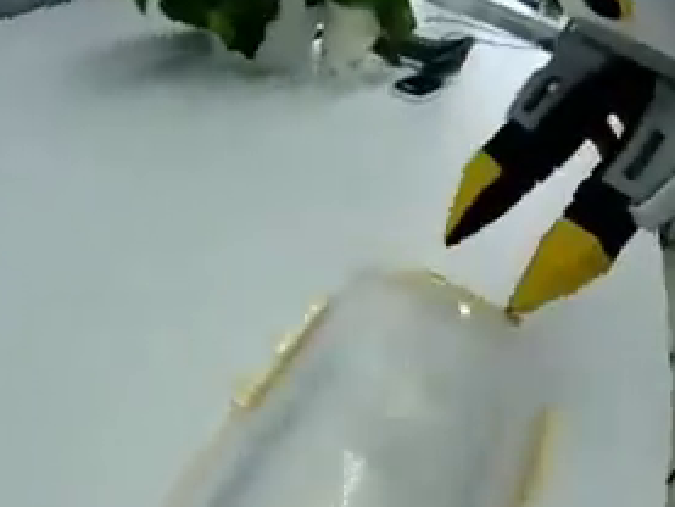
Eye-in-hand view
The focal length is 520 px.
Comparing the spot at pixel x=218, y=464 and the spot at pixel x=466, y=364, the more distant object is the spot at pixel x=466, y=364.
The Euclidean distance from the spot at pixel x=578, y=18 to the spot at pixel x=403, y=332 measures 0.217 m.
The spot at pixel x=359, y=142 sits deeper in the scene than the spot at pixel x=642, y=125, by 0.346 m.
